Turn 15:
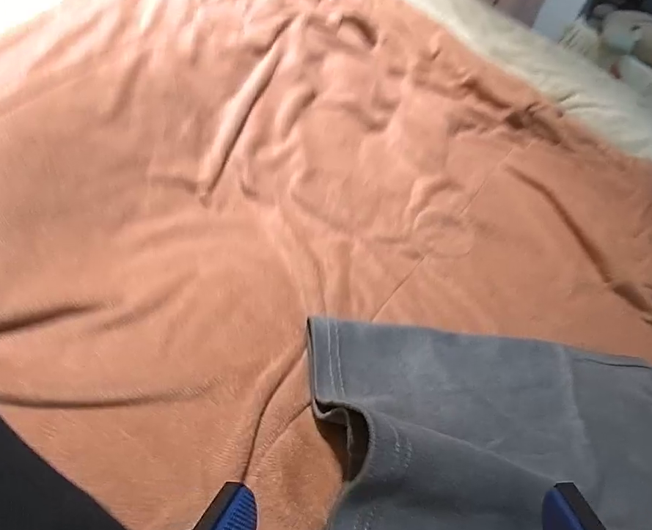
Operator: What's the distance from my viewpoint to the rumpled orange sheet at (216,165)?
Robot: 35.1 cm
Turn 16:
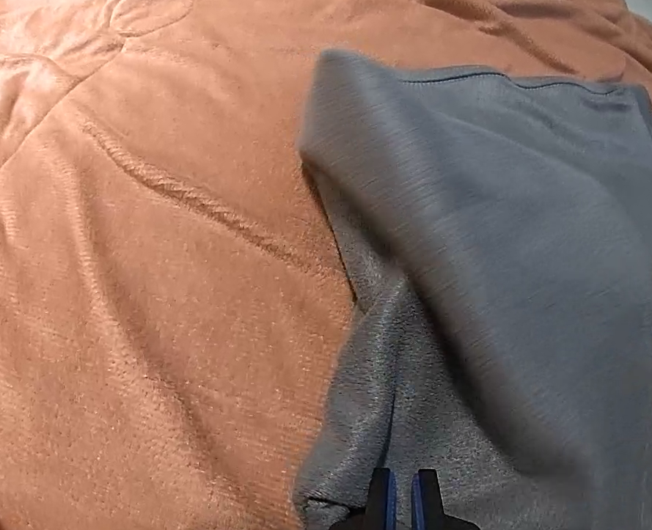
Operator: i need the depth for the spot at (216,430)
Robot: 10.9 cm
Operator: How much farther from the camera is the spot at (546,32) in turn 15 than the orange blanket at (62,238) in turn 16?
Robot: 96.9 cm
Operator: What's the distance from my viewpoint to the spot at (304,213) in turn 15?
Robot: 35.8 cm
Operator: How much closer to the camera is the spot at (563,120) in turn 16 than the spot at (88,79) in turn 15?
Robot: 6.1 cm
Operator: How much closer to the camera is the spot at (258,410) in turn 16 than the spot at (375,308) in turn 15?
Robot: 19.1 cm
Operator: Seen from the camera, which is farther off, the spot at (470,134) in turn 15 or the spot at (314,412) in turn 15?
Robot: the spot at (470,134) in turn 15
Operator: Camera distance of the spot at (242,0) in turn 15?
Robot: 39.4 cm
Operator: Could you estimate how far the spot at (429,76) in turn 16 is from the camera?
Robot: 22.0 cm
